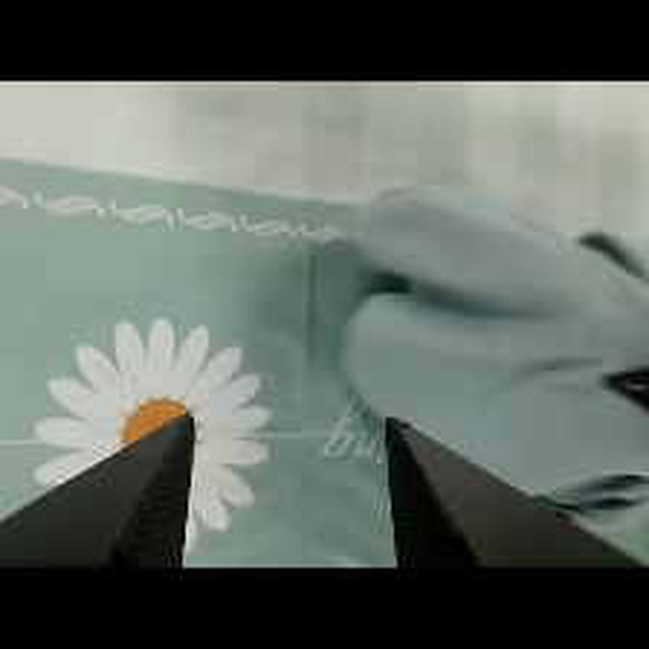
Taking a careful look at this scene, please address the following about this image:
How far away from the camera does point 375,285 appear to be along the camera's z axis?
409mm

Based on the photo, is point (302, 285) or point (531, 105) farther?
point (531, 105)

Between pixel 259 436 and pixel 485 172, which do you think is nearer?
pixel 259 436

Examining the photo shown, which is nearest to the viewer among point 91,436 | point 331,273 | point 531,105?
point 91,436

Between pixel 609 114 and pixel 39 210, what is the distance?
1.306 ft

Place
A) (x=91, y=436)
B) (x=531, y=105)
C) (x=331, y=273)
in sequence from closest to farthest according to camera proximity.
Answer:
(x=91, y=436) < (x=331, y=273) < (x=531, y=105)

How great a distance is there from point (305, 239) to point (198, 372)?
0.316 feet

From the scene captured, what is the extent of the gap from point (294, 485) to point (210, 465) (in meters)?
0.051

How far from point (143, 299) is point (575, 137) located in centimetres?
32.5

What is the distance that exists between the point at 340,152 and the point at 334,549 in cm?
22.7

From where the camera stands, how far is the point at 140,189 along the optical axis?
34.7 cm

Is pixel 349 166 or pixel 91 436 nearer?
pixel 91 436

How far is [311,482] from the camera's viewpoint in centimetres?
38.8

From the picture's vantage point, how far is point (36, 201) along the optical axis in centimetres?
32.5

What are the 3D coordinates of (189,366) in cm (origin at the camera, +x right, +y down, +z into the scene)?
(-5.8, 1.6, 35.7)

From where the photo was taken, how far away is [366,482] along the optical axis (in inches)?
15.95

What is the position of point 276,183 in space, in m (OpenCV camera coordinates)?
(-0.014, -0.083, 0.381)

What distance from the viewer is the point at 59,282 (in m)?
0.329

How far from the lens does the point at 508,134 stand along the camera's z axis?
0.456 m

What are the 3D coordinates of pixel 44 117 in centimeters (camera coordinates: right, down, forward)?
(-12.1, -10.3, 32.7)

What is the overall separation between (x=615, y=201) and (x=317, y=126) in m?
0.244

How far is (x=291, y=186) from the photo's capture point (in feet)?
1.263

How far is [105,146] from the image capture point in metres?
0.340
